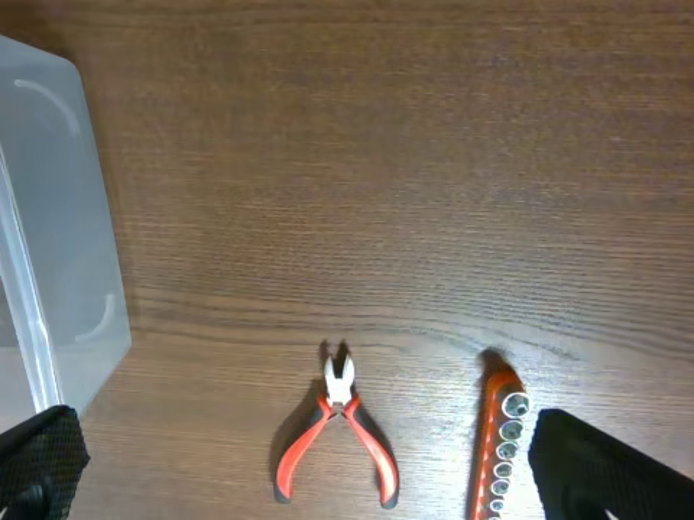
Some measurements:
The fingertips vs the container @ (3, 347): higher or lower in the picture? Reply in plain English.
The fingertips are lower in the picture.
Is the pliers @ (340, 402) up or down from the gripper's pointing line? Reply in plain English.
To aim directly at the pliers @ (340, 402), the end effector must shift, in its own frame, down.
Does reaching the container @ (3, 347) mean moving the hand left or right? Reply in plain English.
For alignment with the container @ (3, 347), the direction of travel is left.
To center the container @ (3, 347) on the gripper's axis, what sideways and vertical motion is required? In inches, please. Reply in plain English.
In the gripper's own frame, pointing the fingers straight at the container @ (3, 347) calls for a shift of 7.3 in left and 3.9 in down.
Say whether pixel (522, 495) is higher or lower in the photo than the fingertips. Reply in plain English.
Pixel (522, 495) is lower in the photo.
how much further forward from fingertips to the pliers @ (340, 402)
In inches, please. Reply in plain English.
The approach depth from the fingertips to the pliers @ (340, 402) is about 5.6 in.
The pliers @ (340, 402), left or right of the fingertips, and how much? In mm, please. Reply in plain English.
With respect to the gripper tips, the lateral displacement of the pliers @ (340, 402) is 21 mm right.
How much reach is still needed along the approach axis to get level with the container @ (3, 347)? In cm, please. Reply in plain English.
For the fingertips to be even with the container @ (3, 347), the arm must advance 16.6 cm.
